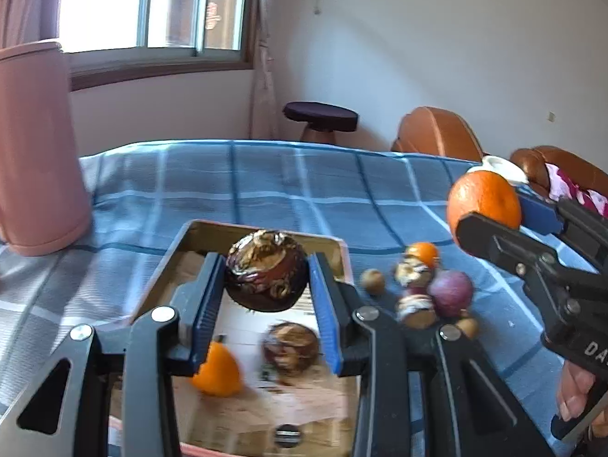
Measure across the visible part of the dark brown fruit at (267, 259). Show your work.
Physical span ≈ 3.6 cm
Edges: (264, 311), (270, 230)
Span in pixels = √((270 - 264)² + (311 - 230)²) = 81 px
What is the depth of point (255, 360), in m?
0.179
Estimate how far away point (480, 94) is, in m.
1.859
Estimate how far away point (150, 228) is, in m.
0.307
